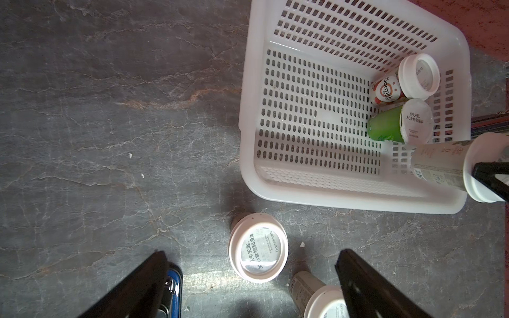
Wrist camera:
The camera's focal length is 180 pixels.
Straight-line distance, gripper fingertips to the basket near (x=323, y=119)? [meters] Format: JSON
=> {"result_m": 0.279}
